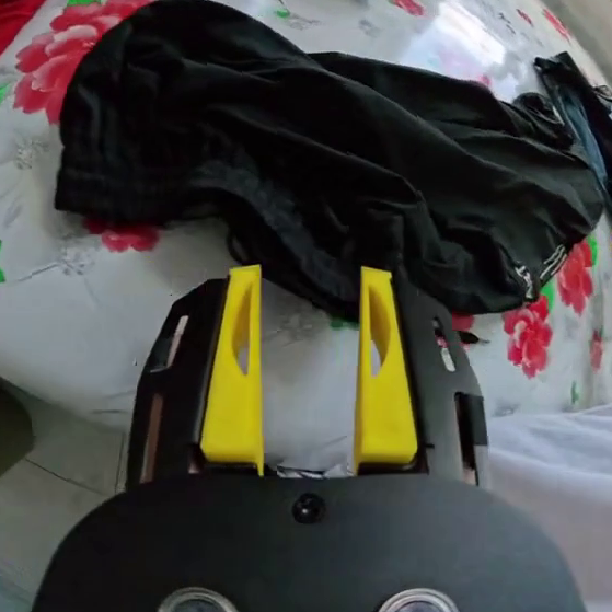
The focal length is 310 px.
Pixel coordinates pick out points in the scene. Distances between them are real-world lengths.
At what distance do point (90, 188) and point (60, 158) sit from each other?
0.044 meters

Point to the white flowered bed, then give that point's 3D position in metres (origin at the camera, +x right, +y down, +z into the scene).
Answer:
[62, 293], at (-0.170, -0.003, 0.177)

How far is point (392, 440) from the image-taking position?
0.067 meters

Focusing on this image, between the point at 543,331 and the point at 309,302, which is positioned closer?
the point at 309,302

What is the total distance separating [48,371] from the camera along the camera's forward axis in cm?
17.4

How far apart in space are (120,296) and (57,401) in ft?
0.324

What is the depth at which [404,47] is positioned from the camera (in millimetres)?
301

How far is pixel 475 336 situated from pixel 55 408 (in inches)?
15.19

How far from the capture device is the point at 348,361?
0.793 ft

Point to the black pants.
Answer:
(313, 156)

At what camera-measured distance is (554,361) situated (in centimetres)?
34.4

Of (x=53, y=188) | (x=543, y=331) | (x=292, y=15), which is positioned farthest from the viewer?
(x=543, y=331)

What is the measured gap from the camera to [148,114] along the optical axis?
18.3 cm

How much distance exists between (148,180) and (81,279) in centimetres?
8.5

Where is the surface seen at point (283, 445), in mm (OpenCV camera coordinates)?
(-18, 106, 223)

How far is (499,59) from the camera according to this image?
0.387 m

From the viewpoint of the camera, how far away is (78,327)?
0.181 m

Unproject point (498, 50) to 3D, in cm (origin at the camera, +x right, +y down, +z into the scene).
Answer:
(38.1, -48.7, 39.2)

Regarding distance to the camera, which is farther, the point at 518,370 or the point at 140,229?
the point at 518,370
